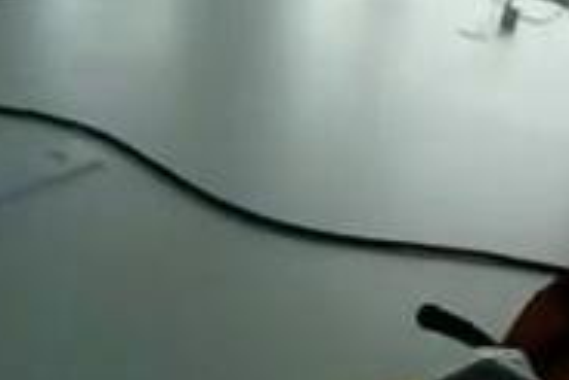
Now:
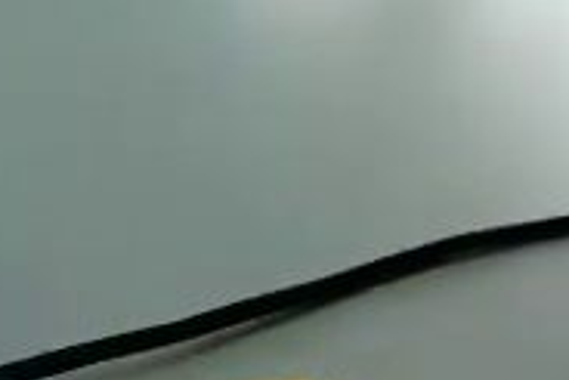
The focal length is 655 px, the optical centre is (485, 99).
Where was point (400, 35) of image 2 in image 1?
out of view
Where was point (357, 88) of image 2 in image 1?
out of view
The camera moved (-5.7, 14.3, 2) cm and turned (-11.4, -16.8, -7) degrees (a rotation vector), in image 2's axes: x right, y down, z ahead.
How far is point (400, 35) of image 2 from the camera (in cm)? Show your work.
Same point in image 1: out of view, so can't triangulate
Depth ≈ 35.0 cm
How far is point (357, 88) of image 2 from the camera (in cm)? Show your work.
Same point in image 1: out of view, so can't triangulate
Depth ≈ 30.2 cm
